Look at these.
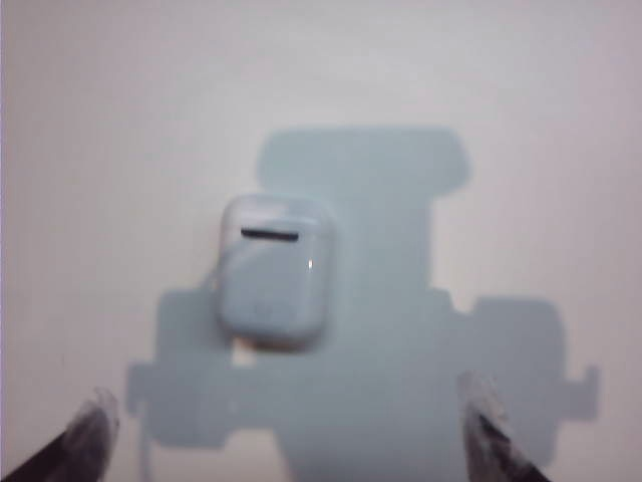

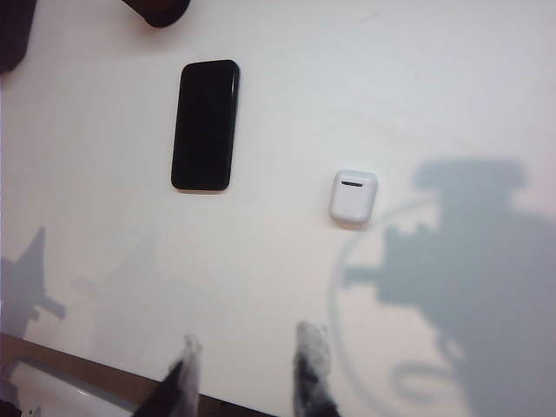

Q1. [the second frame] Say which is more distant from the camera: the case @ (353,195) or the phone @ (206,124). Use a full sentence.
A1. Of the case @ (353,195) and the phone @ (206,124), the more remote from the camera is the phone.

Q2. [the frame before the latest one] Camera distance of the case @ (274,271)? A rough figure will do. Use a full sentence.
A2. Seen from the camera, the case @ (274,271) lies at a depth of 172 mm.

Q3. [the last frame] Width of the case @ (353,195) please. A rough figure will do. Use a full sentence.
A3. A grasp on the case @ (353,195) requires a jaw opening of about 44 mm.

